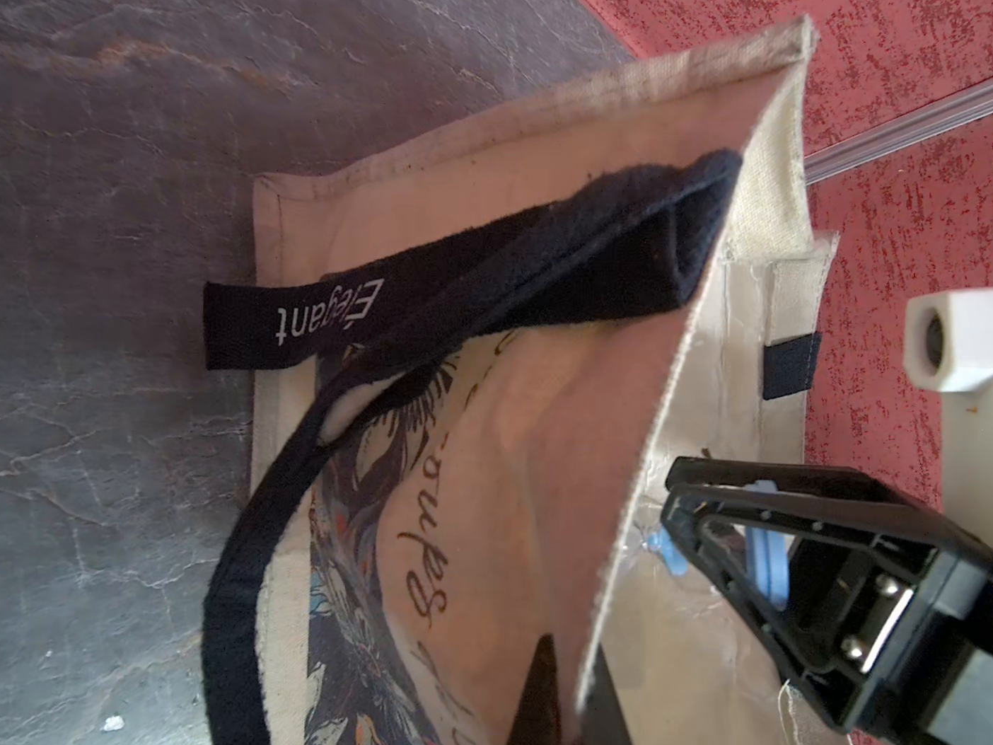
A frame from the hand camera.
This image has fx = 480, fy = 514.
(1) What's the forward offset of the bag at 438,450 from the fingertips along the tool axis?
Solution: 0.049 m
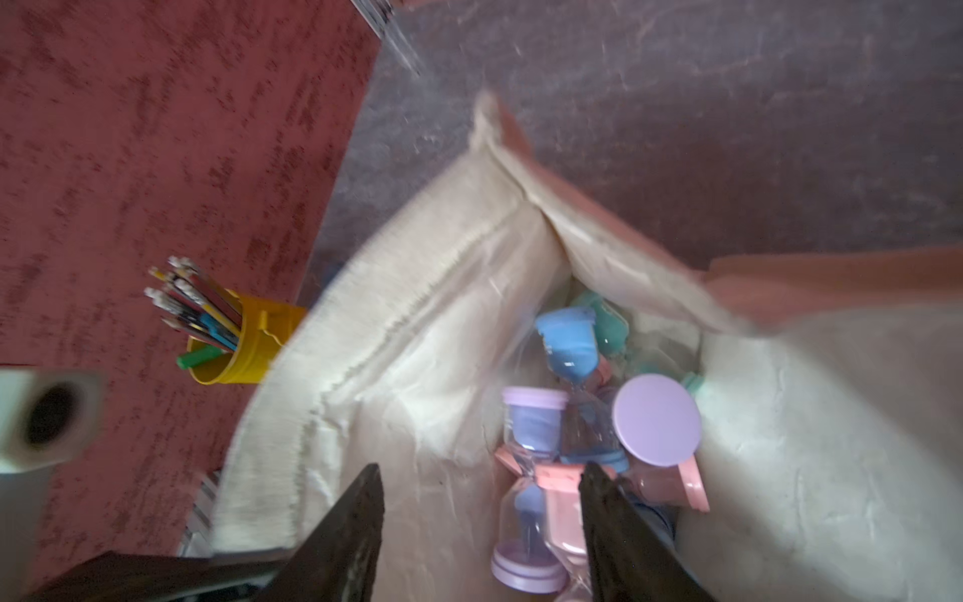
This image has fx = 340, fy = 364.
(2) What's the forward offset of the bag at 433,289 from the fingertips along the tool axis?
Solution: 0.041 m
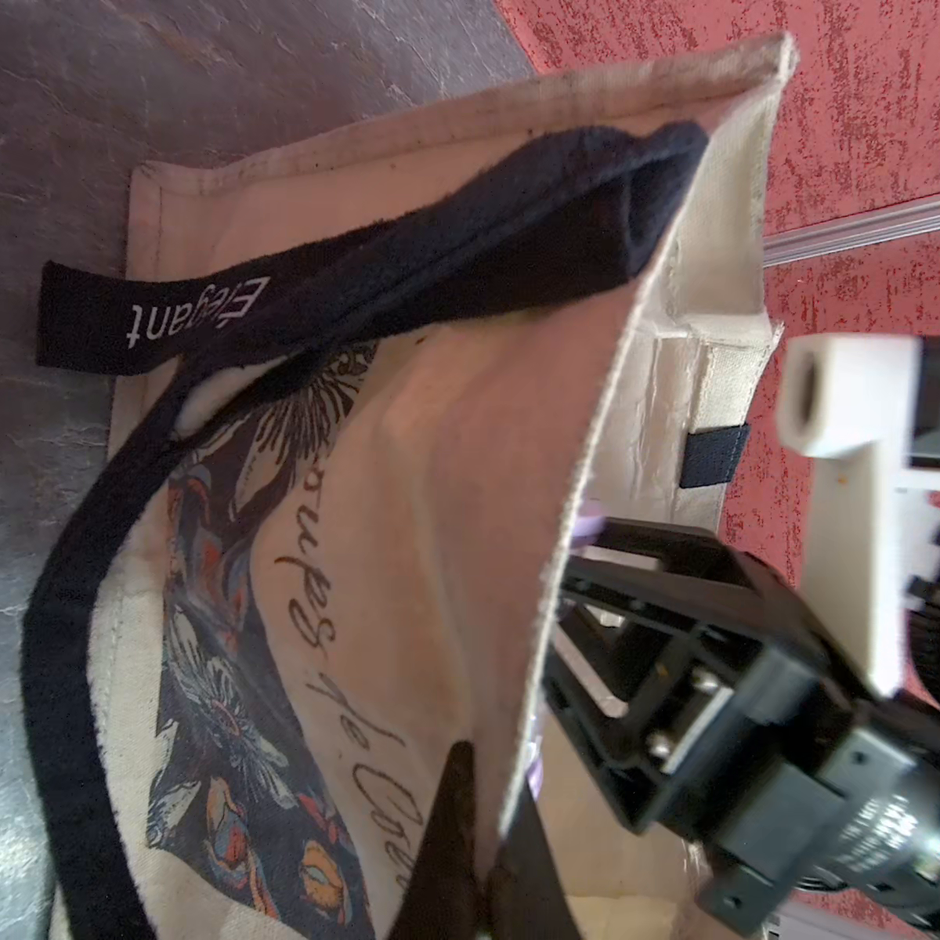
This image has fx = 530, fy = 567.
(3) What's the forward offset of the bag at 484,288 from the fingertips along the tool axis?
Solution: 0.041 m
